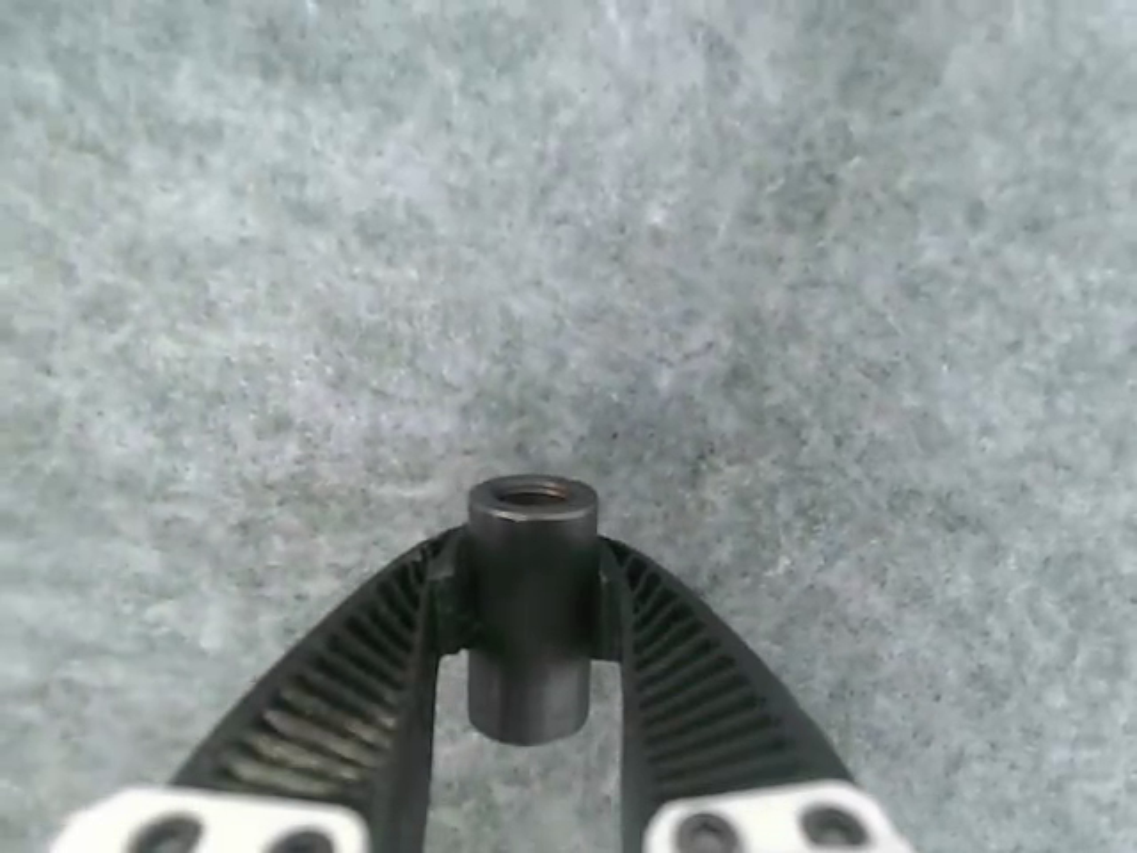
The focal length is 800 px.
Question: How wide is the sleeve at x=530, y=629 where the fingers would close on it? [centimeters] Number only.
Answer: 1.9

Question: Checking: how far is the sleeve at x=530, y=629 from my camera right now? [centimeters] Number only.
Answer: 11.5

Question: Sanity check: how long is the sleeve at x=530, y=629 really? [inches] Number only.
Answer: 1.6

